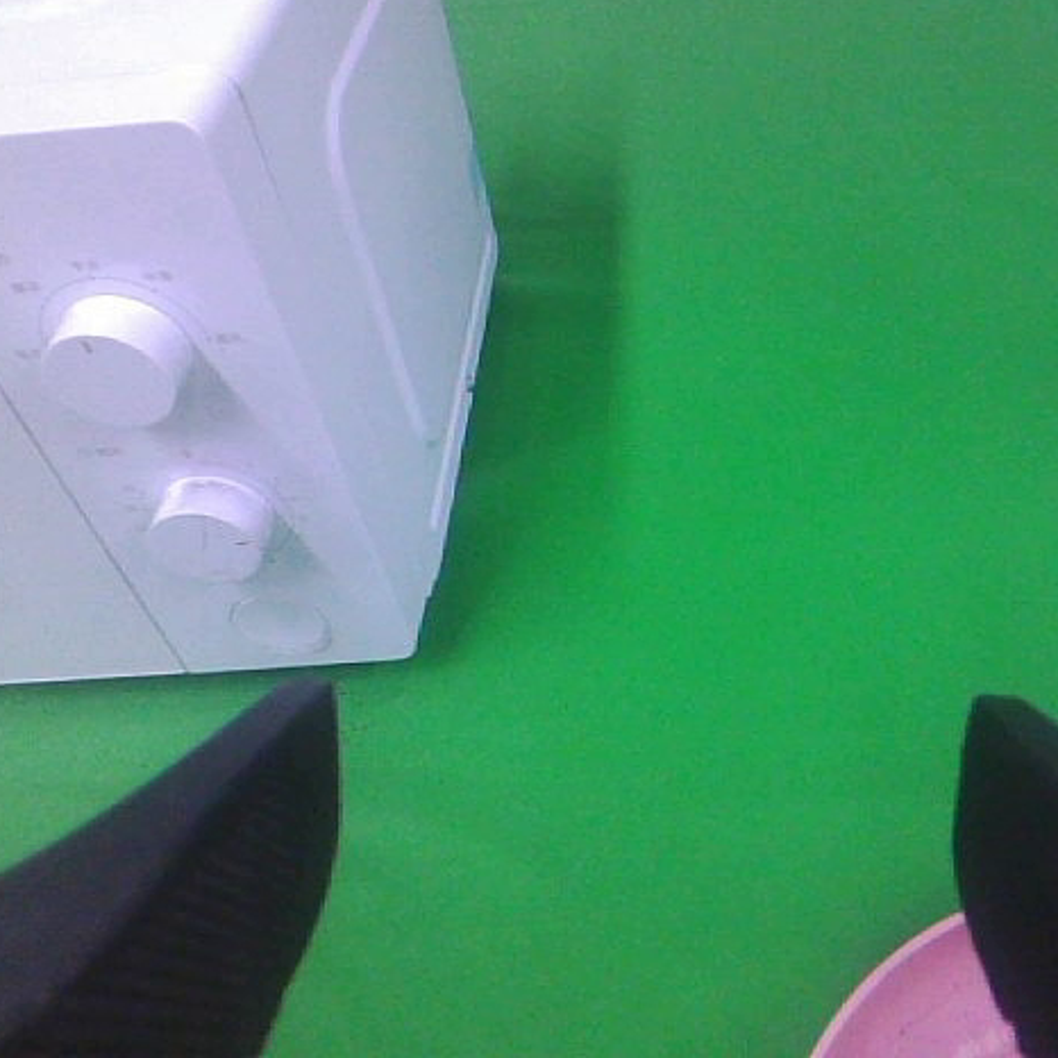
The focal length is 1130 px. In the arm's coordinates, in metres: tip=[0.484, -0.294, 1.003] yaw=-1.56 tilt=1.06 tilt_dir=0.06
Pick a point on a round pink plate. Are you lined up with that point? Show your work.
Round pink plate: pixel (922, 1006)
Spot straight below the gripper: below the picture
Error right in the picture ≈ 0.061 m
Error up in the picture ≈ 0.040 m
Picture right, in the arm's axes = (cos(yaw), sin(yaw)) = (cos(-1.56), sin(-1.56)) = (0.011, -1.000)
Picture up, in the arm's axes = (-sin(yaw), cos(yaw)) = (1.000, 0.011)
Move = error right × picture right + error up × picture up = 0.061 × (0.011, -1.000) + 0.040 × (1.000, 0.011) = (0.041, -0.061) m
Target = tip + move = (0.484, -0.294) + (0.041, -0.061) = (0.525, -0.355) m
Distance to move = √(0.041² + (-0.061)²) = 0.073 m
Lined up (within 0.02 m)? 0.073 ≥ 0.02, so no
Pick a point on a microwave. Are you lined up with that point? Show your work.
Microwave: pixel (216, 241)
Spot straight below the gripper: below the picture
Error right in the picture ≈ -0.125 m
Error up in the picture ≈ 0.198 m
Picture right, in the arm's axes = (cos(yaw), sin(yaw)) = (cos(-1.56), sin(-1.56)) = (0.011, -1.000)
Picture up, in the arm's axes = (-sin(yaw), cos(yaw)) = (1.000, 0.011)
Move = error right × picture right + error up × picture up = -0.125 × (0.011, -1.000) + 0.198 × (1.000, 0.011) = (0.197, 0.127) m
Target = tip + move = (0.484, -0.294) + (0.197, 0.127) = (0.681, -0.167) m
Distance to move = √(0.197² + 0.127²) = 0.234 m
Lined up (within 0.02 m)? 0.234 ≥ 0.02, so no
